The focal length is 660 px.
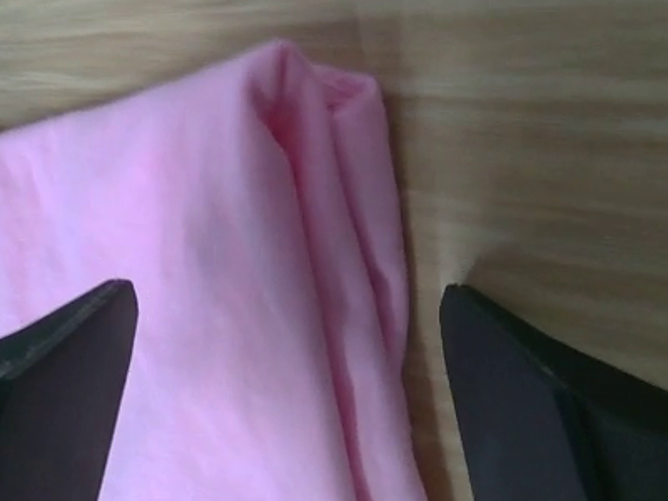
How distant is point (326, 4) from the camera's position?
0.477 ft

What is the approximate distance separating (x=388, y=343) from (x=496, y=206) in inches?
1.66

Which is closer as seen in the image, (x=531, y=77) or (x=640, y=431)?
(x=640, y=431)

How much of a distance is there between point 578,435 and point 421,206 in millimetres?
76

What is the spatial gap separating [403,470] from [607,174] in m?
0.083

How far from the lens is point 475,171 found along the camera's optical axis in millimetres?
139

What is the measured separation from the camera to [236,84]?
13.8cm

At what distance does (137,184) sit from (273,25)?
55mm

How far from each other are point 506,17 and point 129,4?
10.9 cm

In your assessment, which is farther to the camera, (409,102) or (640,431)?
(409,102)

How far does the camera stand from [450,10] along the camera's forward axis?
131mm

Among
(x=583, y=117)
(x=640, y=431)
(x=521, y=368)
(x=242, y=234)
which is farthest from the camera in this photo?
(x=242, y=234)

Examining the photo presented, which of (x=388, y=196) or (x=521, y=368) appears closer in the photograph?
(x=521, y=368)

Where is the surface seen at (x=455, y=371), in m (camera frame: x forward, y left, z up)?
(0.141, -0.025, -0.025)

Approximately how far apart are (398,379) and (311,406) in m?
0.022

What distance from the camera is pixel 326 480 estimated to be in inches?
6.27

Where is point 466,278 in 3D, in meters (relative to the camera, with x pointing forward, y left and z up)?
(0.149, -0.030, -0.006)

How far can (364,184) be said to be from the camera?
0.480 feet

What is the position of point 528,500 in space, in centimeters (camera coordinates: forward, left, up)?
(9.8, -2.8, -3.6)

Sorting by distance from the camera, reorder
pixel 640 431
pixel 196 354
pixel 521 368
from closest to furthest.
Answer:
pixel 640 431 < pixel 521 368 < pixel 196 354

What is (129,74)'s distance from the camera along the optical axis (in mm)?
188

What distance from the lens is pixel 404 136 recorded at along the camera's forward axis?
0.479 feet

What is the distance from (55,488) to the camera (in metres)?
0.101
